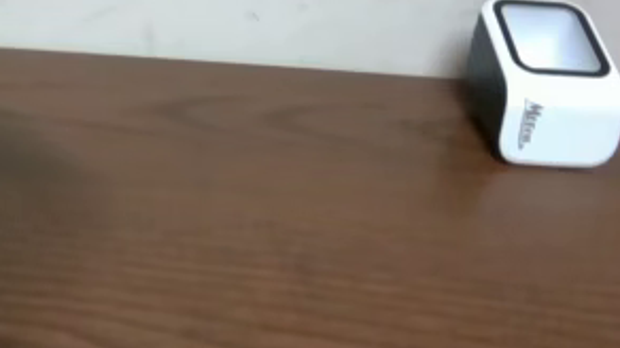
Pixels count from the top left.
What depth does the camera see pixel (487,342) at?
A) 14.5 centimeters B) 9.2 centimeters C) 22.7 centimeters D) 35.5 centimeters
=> D)
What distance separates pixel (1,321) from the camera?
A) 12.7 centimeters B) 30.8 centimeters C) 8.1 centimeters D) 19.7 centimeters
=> B)
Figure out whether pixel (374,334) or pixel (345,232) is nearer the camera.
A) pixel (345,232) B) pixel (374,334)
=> B)
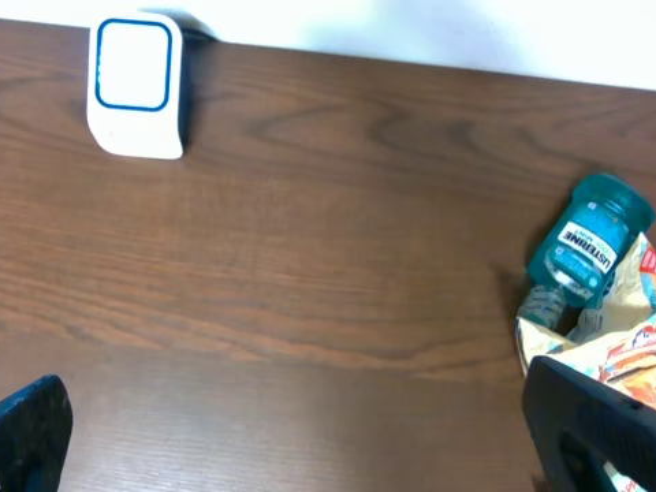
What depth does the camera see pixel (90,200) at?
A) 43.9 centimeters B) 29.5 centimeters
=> A)
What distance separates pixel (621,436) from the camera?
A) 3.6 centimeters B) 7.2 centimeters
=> B)
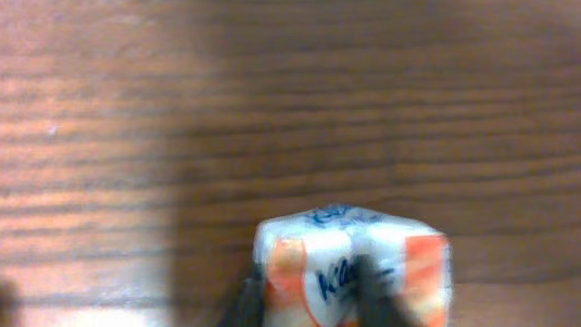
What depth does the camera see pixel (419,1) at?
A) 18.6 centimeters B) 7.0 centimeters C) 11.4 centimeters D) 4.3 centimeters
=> C)
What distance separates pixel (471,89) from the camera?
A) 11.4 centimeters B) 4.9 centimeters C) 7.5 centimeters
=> A)
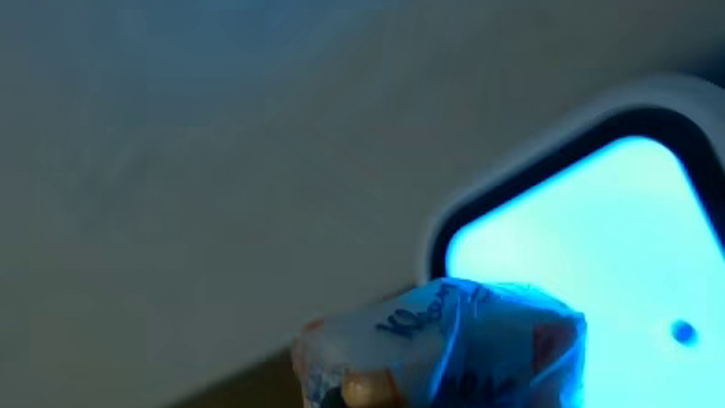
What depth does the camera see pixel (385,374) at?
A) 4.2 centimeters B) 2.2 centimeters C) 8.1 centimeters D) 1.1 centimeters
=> C)
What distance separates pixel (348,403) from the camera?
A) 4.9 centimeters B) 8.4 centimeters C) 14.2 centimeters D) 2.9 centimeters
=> B)
